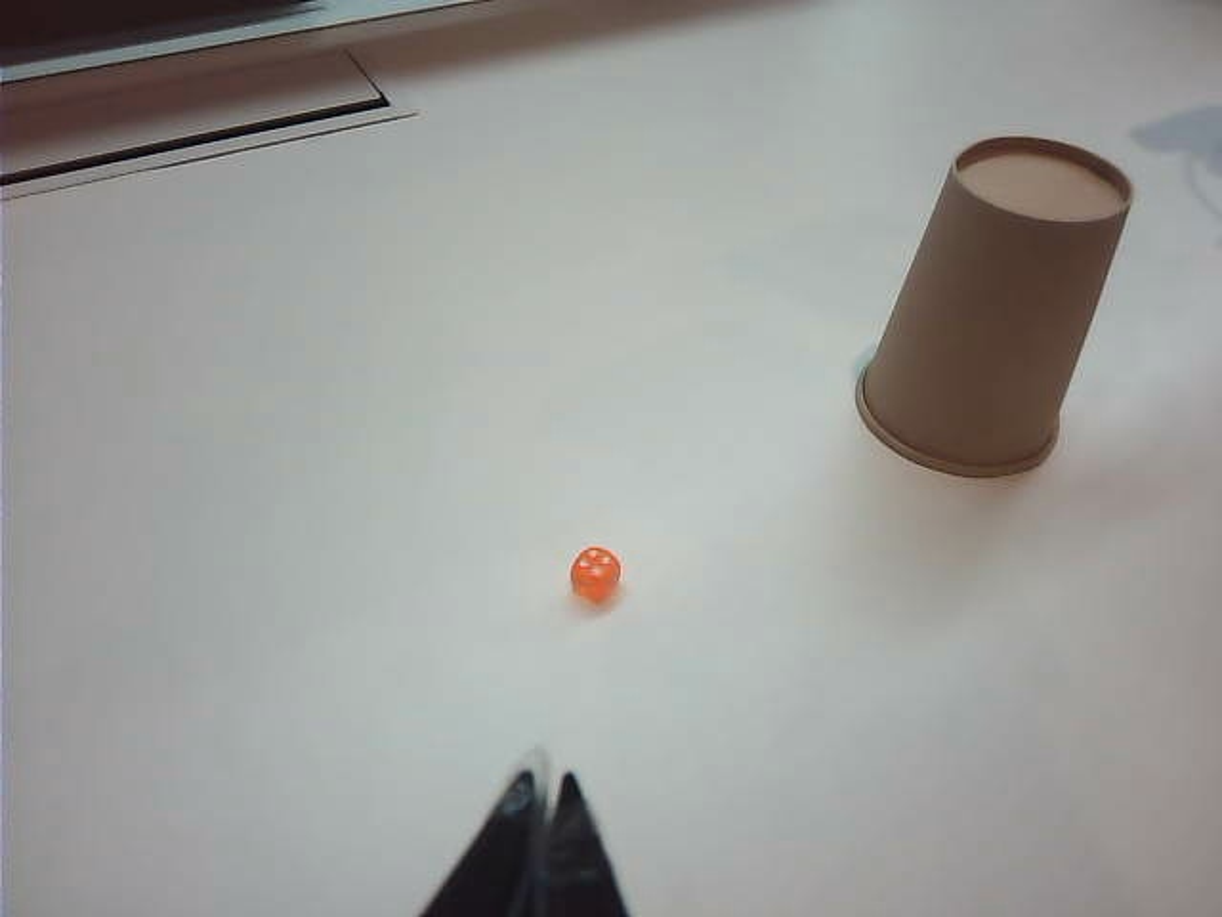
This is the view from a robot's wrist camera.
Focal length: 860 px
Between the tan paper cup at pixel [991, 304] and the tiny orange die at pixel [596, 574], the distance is 14.4 cm.
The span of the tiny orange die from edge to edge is 1.5 cm.
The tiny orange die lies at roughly 25.5 cm from the camera.
